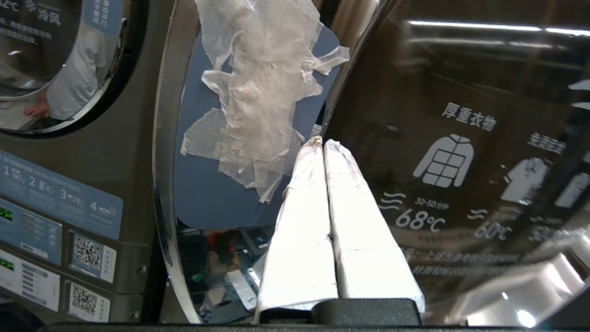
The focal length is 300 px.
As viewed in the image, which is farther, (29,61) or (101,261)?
(101,261)

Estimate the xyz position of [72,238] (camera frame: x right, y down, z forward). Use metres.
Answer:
(-0.433, 0.134, 0.587)

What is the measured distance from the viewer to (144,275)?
0.614 metres

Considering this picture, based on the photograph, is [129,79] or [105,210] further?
[105,210]

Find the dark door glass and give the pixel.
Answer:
(461, 161)

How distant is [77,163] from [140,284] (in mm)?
271

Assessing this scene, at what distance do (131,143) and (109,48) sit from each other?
14.9 cm

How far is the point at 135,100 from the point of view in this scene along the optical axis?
0.487 metres

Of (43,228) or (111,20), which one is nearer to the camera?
(111,20)

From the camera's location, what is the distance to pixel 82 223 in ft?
1.870

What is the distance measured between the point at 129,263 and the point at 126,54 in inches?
15.23

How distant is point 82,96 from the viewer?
49.6 centimetres

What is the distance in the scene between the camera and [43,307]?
2.188 ft

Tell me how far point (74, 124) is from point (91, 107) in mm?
49

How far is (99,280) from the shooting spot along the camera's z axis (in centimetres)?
61.0

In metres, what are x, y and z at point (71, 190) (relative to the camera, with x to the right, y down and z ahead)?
(-0.409, 0.039, 0.552)

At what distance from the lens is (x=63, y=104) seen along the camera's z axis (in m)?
0.508

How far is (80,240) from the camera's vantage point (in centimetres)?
58.5
